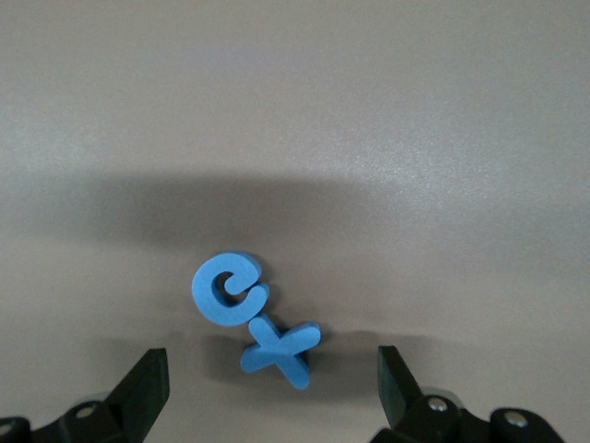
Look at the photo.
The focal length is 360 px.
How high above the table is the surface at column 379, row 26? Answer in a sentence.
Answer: Relative to the table, the height of the surface at column 379, row 26 is 0.0 inches.
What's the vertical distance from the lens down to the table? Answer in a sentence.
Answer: The lens's height over the table is 6.1 inches.
